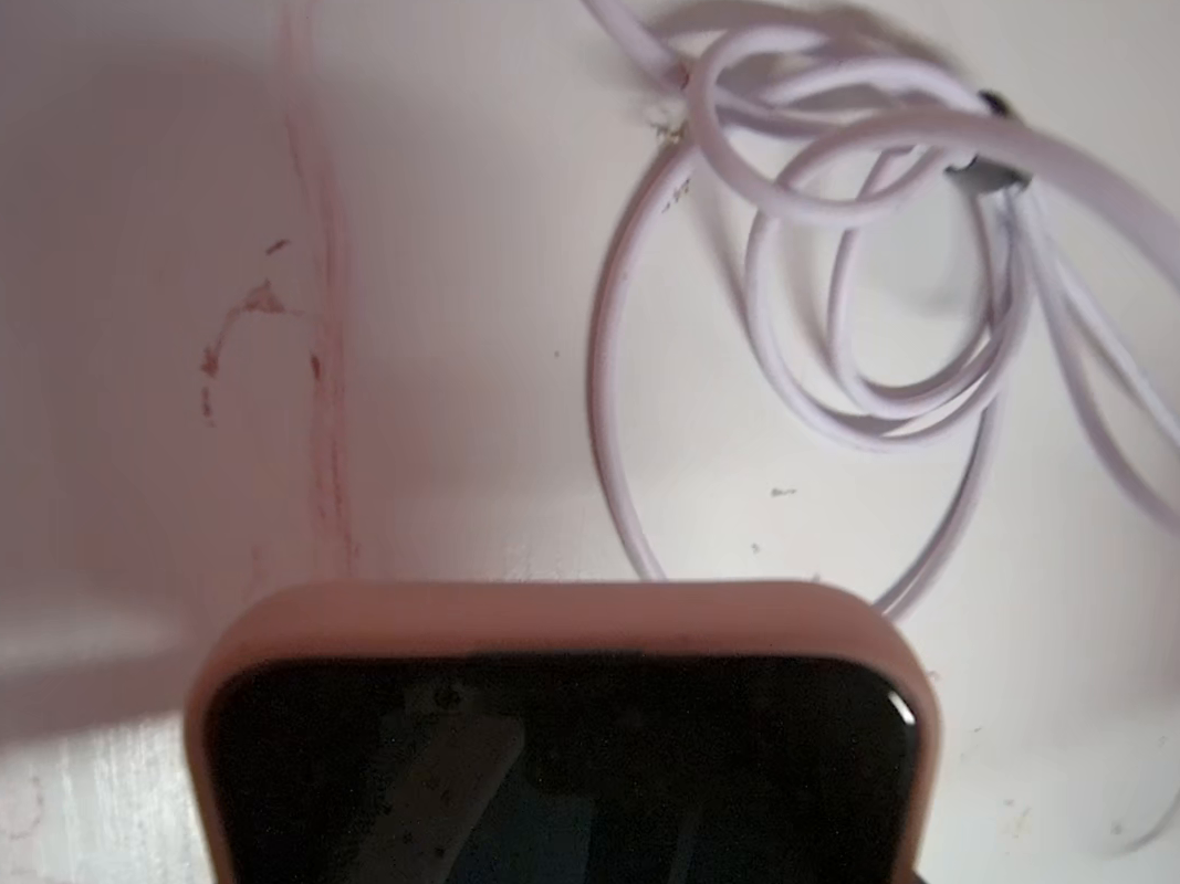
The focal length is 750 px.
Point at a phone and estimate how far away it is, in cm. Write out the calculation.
Pixel: (567, 809)
Edge pixels: (216, 867), (910, 867)
Span in the image = 910 - 216 = 694 px
True span ≈ 7.7 cm
Depth = focal length · true span / span in the image = 750 · 7.7 / 694 = 8.3 cm
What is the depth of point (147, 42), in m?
0.099
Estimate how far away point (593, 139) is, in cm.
12.8
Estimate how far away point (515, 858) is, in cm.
8.4
